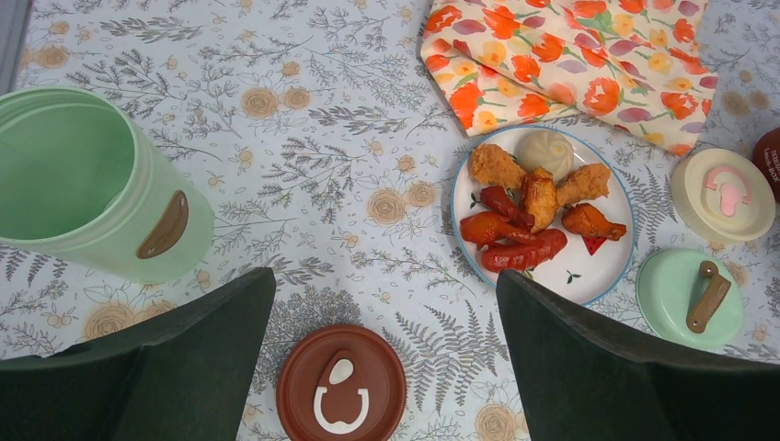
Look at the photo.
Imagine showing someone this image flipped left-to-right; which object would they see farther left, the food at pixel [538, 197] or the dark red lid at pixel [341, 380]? The food.
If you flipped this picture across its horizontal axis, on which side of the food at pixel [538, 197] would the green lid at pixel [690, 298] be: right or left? Right.
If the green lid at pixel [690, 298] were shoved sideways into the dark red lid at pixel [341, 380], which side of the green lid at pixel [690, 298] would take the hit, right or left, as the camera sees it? Left.
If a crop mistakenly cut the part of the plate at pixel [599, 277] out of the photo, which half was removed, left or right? Right.
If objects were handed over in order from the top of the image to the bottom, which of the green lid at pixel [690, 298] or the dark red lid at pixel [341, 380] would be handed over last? The dark red lid.
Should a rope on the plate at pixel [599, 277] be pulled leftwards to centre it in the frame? Yes.
